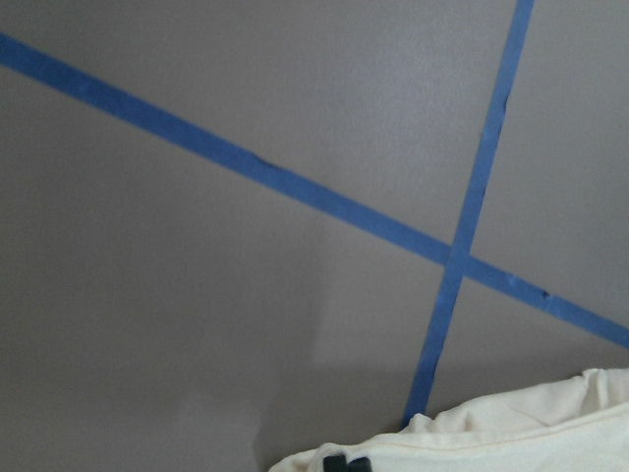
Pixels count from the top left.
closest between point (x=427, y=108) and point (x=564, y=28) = point (x=427, y=108)
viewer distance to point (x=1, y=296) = 152mm
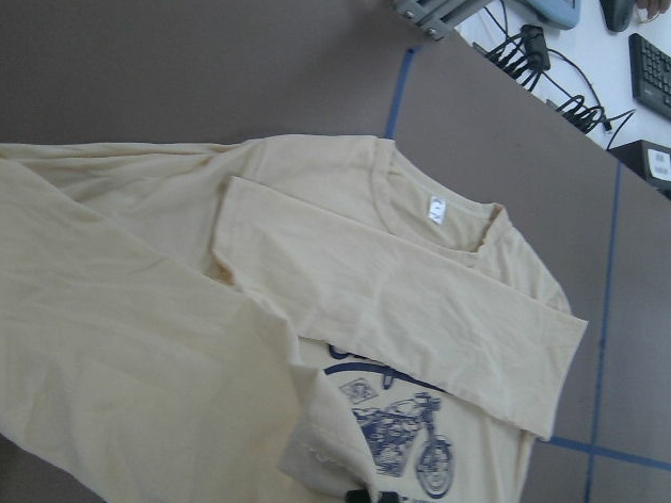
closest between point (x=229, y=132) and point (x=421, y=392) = point (x=229, y=132)
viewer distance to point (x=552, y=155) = 634mm
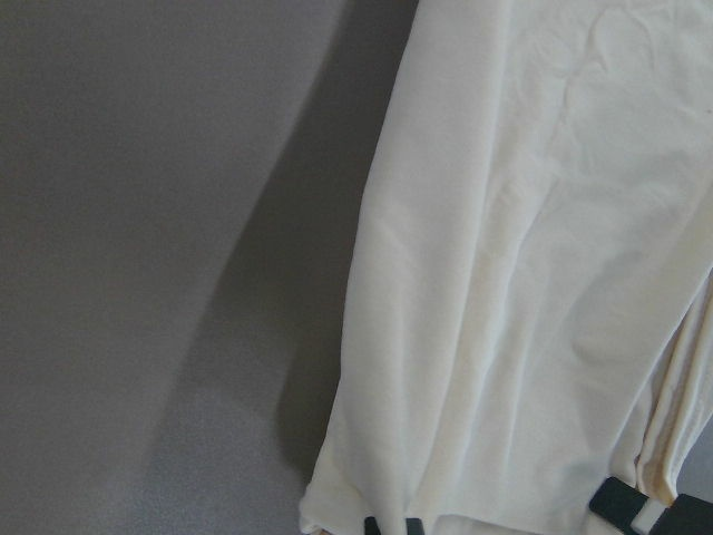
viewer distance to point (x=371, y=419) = 157mm
